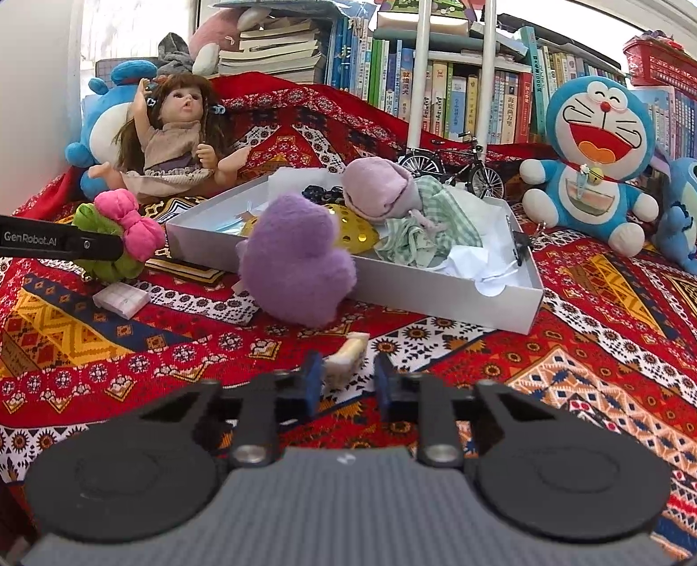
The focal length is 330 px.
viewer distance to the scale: No scale in this image.
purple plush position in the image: <297, 263>
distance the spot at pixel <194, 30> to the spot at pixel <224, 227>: 0.73 m.
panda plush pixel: Not in the image.
